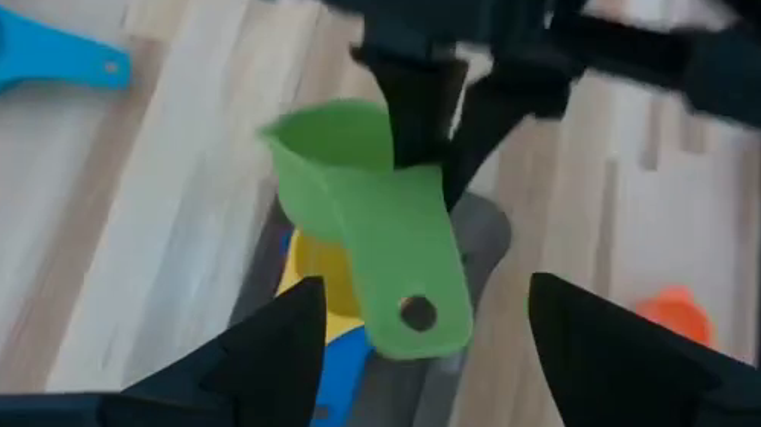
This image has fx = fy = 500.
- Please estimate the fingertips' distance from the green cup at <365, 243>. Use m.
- ~0.038 m
